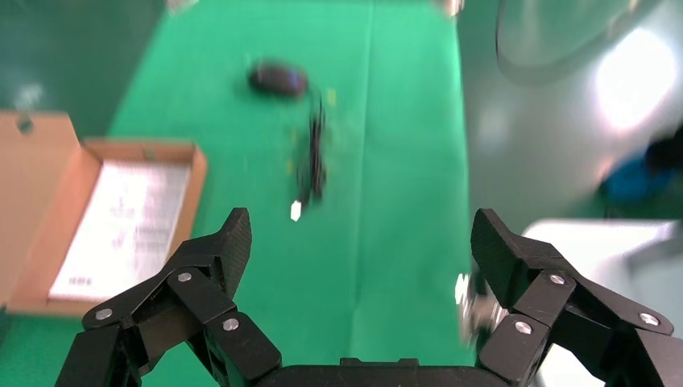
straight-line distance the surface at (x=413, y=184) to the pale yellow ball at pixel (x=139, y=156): no pale yellow ball visible
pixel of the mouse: (x=277, y=78)
